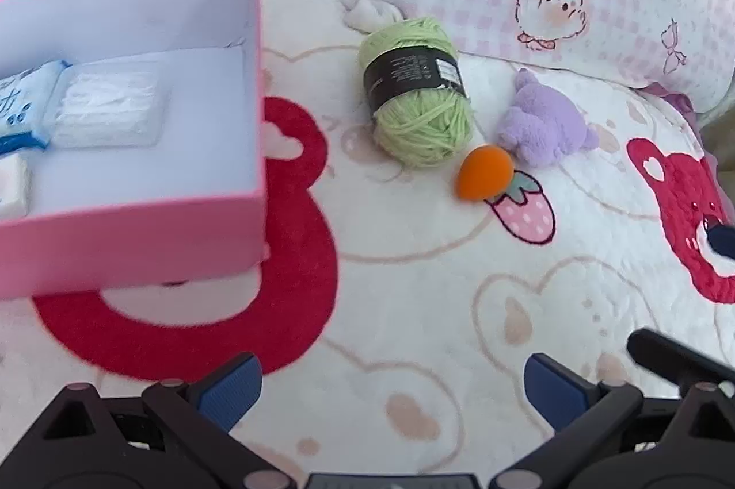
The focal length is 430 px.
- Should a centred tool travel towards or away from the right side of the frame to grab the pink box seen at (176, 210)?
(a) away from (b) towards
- (a)
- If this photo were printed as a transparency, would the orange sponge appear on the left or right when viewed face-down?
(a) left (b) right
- (a)
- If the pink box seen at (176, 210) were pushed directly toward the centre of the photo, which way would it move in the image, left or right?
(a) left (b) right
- (b)
